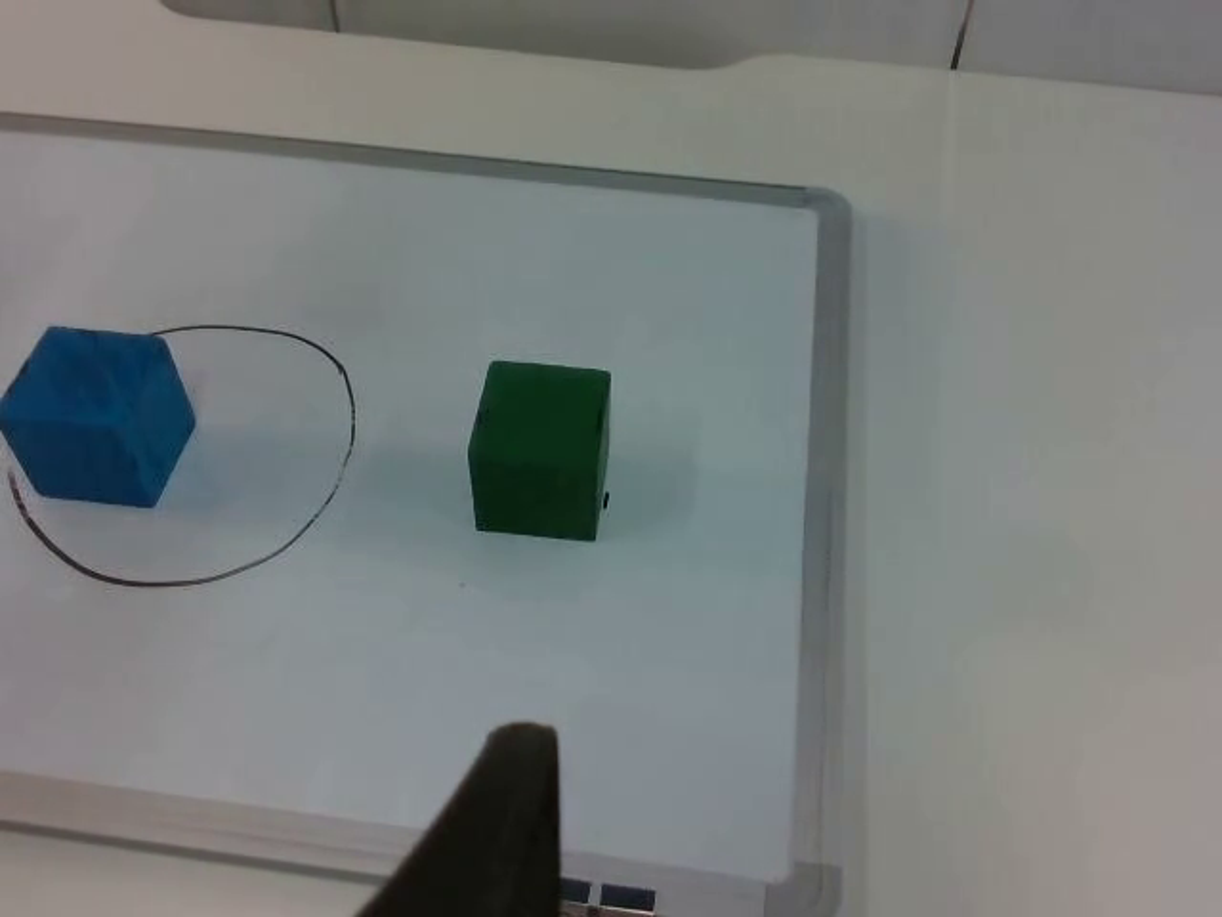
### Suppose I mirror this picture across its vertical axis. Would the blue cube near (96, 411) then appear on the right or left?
right

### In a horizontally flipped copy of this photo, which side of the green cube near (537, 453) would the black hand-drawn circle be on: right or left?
right

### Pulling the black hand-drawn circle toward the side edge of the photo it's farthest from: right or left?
right

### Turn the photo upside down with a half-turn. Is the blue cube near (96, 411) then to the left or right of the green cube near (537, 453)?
right

